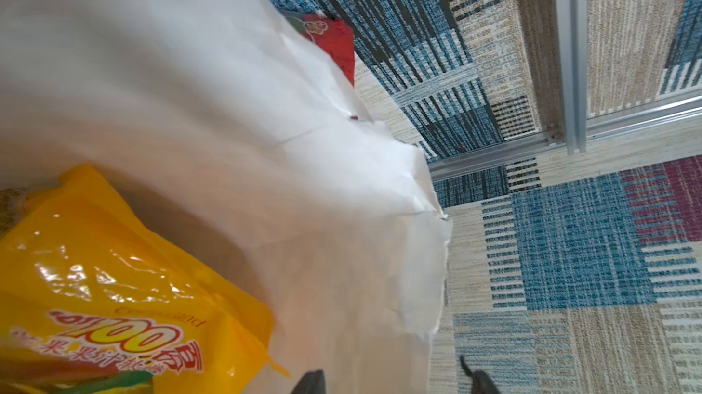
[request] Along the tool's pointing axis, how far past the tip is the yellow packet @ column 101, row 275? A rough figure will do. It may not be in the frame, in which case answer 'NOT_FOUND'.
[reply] about 4 centimetres
